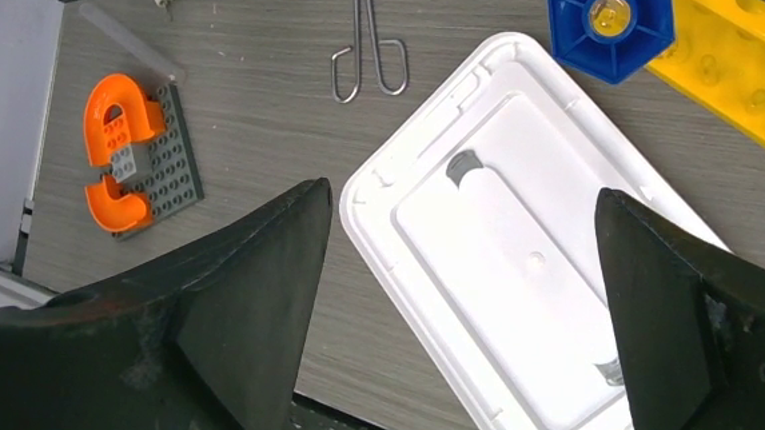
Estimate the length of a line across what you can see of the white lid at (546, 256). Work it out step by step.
Physical size ≈ 21.8 cm
Opposite edges: (434, 361), (647, 163)
Apparent size = sqrt((647 - 434)^2 + (361 - 163)^2) = 291 px
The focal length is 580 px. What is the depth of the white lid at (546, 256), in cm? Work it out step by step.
Distance = focal length * physical size / apparent size = 580 * 21.8 / 291 = 43.5 cm
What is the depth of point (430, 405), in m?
0.453
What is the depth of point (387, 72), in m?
0.491
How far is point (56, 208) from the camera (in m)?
0.657
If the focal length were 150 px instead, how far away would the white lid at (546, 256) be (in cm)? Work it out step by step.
Distance = focal length * physical size / apparent size = 150 * 21.8 / 291 = 11.2 cm
